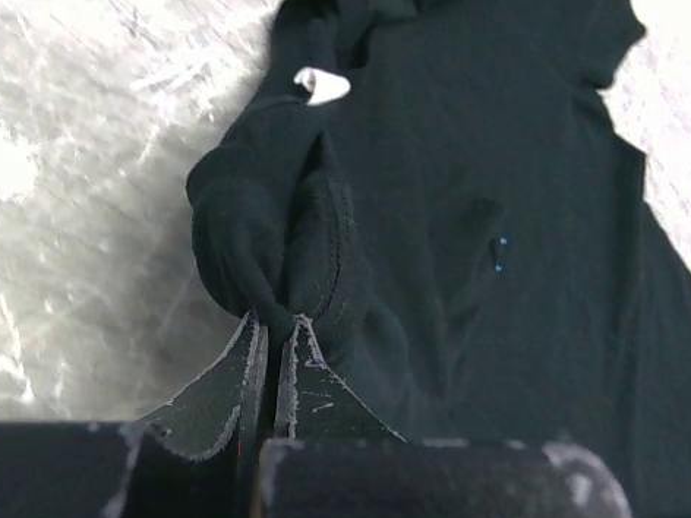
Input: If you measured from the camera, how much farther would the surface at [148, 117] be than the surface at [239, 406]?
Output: ~168 millimetres
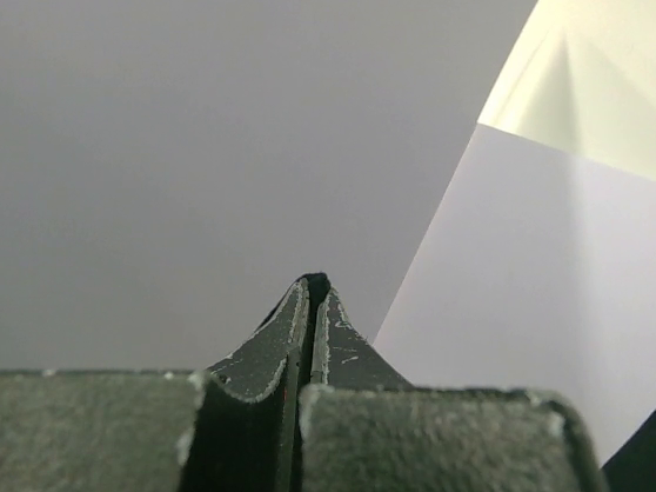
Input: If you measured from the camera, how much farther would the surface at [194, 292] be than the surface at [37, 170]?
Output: ~228 millimetres
